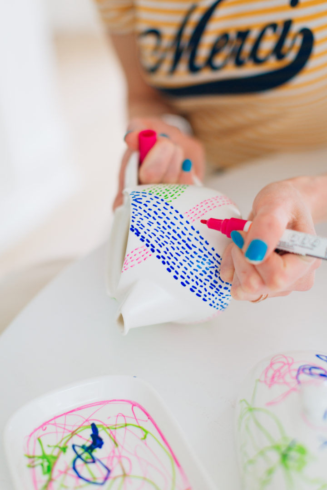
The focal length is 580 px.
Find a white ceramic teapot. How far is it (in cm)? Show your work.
Pixel: (167, 253)
Edges: (166, 320), (169, 184)
Size in pixels = sqrt((169 - 166)^2 + (320 - 184)^2) = 136 px
Physical size ≈ 10.5 cm
Depth = focal length * physical size / size in pixels = 580 * 10.5 / 136 = 44.8 cm
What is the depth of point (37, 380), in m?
0.454
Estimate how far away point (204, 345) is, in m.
0.475
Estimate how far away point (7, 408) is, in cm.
43.4
